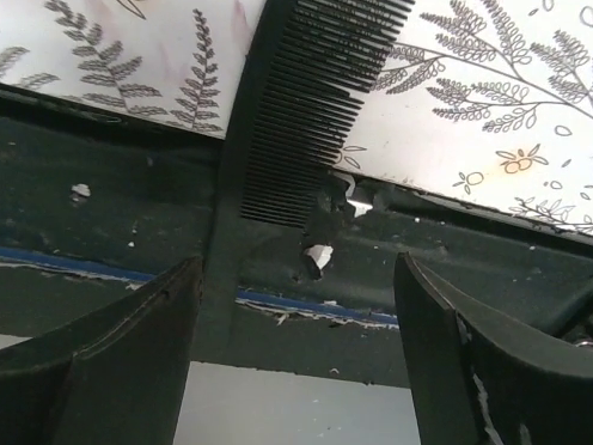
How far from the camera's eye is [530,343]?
0.265 ft

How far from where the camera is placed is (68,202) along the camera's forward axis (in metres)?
0.165

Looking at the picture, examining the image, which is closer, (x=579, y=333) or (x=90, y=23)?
(x=90, y=23)

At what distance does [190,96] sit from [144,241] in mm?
68

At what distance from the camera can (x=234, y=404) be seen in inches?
10.74

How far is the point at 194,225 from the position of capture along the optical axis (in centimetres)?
17.6

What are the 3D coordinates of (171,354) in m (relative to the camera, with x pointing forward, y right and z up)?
(0.117, -0.031, -0.033)

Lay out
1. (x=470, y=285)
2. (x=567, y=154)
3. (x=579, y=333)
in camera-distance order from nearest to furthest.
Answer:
(x=567, y=154)
(x=470, y=285)
(x=579, y=333)

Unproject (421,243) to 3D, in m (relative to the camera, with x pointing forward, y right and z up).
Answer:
(0.186, 0.050, -0.008)

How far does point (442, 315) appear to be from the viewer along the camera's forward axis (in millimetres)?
100

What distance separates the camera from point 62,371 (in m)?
0.066

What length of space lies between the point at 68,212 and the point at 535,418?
0.158 metres

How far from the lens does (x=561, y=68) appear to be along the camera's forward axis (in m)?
0.133

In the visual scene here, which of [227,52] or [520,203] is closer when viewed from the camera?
[227,52]

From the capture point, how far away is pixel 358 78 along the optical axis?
0.133 m

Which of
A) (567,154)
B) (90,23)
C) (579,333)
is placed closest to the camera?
(90,23)

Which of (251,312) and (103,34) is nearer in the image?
(103,34)

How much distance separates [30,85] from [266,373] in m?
0.176

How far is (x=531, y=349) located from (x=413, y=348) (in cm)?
5.3

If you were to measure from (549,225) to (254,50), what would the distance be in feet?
0.427

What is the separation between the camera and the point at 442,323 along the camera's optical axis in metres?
0.101

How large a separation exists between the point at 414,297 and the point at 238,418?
0.198 meters

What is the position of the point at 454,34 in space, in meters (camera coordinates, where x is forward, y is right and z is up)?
(0.125, 0.043, 0.051)
